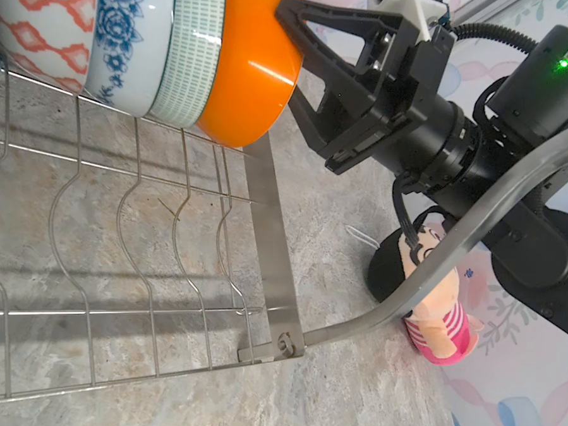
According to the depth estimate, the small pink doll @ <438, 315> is 0.493 m from the camera.
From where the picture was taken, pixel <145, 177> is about 0.319 m away.
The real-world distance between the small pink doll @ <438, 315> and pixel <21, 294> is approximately 0.424 m.
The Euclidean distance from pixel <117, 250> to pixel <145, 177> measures 0.059 m.
